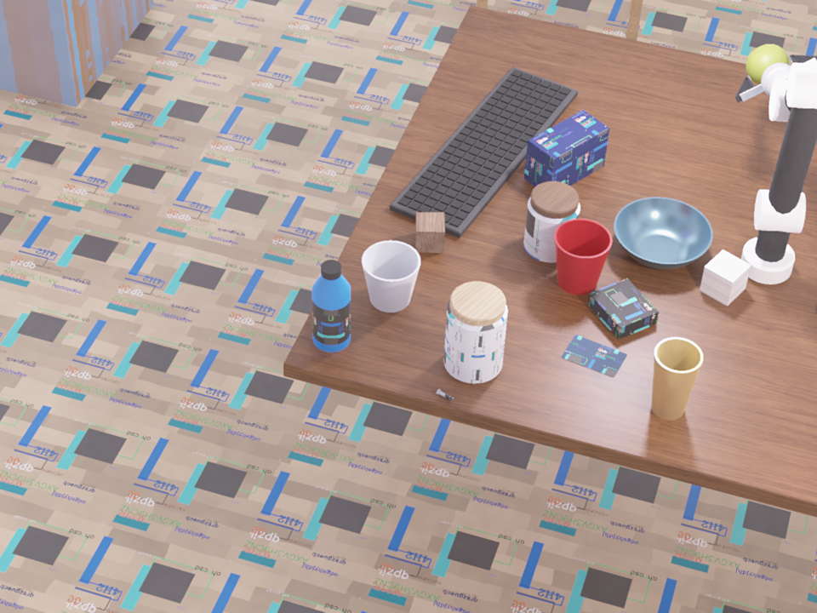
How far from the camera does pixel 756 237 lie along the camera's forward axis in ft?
8.71

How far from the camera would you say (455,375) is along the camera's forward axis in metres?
2.46

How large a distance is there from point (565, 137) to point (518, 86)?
0.779ft

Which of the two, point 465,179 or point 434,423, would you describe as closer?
point 465,179

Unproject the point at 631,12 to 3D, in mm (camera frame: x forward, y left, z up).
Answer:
(4139, -549, 726)

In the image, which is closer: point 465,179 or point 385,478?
point 465,179

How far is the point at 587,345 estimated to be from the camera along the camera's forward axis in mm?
2528

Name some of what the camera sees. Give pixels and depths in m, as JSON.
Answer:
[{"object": "keyboard", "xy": [484, 150], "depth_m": 2.819}, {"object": "bottle", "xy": [331, 308], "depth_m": 2.439}]

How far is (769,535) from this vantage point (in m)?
3.14

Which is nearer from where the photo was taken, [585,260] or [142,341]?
[585,260]

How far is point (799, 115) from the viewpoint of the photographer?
2.39 metres

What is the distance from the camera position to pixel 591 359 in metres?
2.51

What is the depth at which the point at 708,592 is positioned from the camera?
304.6cm

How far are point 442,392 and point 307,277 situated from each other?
119.4cm

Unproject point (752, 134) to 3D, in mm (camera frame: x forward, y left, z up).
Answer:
(2892, -594, 296)

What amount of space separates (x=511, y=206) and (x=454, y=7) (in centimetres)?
167.4

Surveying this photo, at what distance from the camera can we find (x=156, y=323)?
3483mm

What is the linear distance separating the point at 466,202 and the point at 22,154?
150.5 cm
